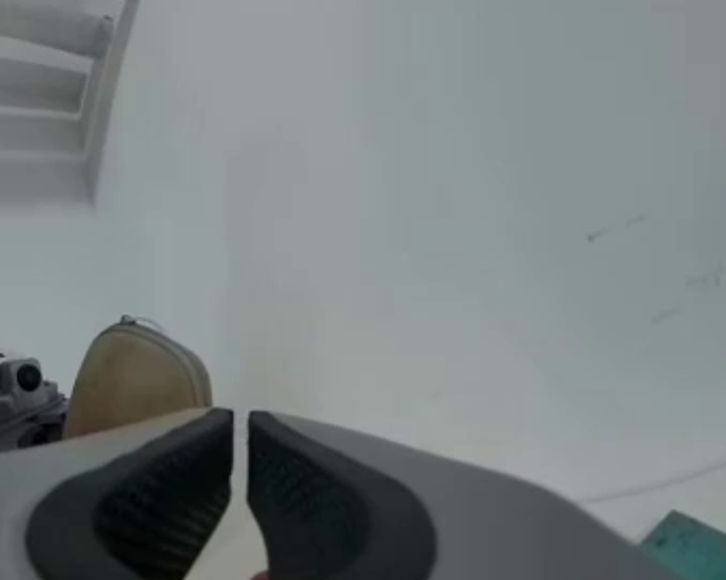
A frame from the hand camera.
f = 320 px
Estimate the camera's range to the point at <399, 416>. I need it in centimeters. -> That's 47.0 cm.
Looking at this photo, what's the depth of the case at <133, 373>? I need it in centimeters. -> About 12.5 cm from the camera.
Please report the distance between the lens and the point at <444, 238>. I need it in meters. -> Maybe 0.411 m.
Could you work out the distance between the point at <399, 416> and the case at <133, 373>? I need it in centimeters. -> Around 40.3 cm, point to point.
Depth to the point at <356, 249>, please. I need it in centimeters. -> Roughly 45.8 cm.
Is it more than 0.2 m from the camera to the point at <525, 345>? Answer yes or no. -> yes
